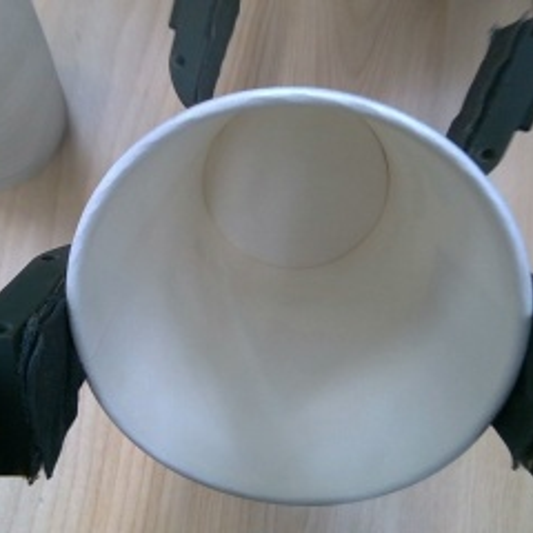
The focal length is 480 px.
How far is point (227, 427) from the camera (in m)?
0.09
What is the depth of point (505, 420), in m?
0.08
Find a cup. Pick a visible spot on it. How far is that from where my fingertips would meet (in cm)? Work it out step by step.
Where the fingertips would meet: pixel (258, 275), depth: about 11.2 cm
Cup: pixel (296, 289), depth: about 12.3 cm
Ahead = object depth - fingertip depth = 12.3 - 11.2 = 1.1 cm
Right of the fingertips: about 1.1 cm
Down from the fingertips: about 0.4 cm
Straight-line distance = sqrt(ahead^2 + right^2 + down^2) = sqrt(1.1^2 + 1.1^2 + 0.4^2) = 1.6 cm
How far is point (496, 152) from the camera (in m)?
0.12
